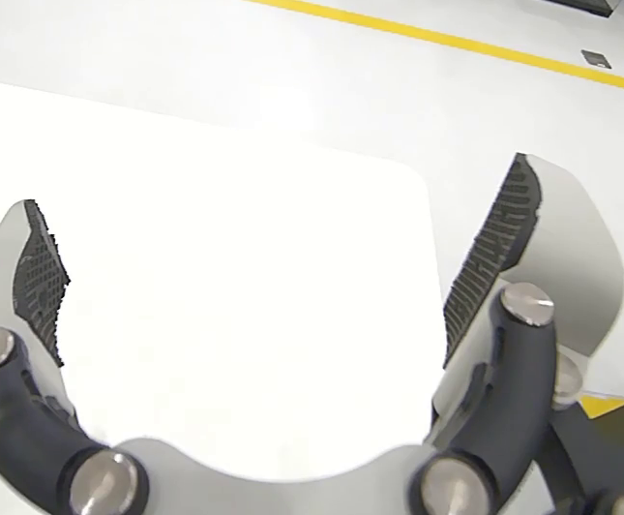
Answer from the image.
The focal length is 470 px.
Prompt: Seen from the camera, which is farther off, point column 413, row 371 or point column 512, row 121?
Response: point column 512, row 121

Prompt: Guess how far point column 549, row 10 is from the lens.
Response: 224.0 cm

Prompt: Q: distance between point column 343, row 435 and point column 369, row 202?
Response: 19.4 cm

